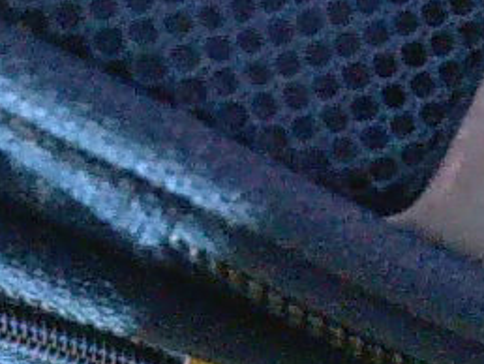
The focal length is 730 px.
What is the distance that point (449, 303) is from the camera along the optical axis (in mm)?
53

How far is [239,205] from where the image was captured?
52 mm

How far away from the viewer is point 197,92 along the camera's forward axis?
0.055 m

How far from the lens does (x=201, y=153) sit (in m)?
0.052

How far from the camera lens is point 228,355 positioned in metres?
0.069

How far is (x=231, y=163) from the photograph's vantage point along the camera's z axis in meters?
0.052
